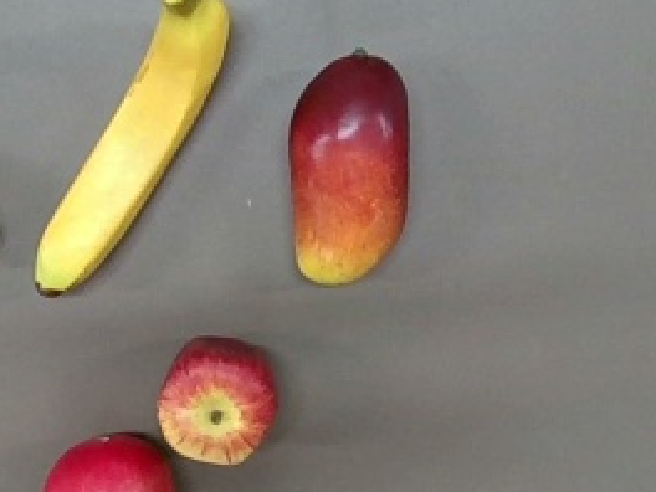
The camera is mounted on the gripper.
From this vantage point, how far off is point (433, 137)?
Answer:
About 55.0 centimetres
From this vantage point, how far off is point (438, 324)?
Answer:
About 56.9 centimetres
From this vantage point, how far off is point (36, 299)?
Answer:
About 55.8 centimetres
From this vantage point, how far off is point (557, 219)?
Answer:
About 56.0 centimetres
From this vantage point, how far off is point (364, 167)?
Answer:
About 49.4 centimetres
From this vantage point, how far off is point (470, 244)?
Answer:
About 56.1 centimetres
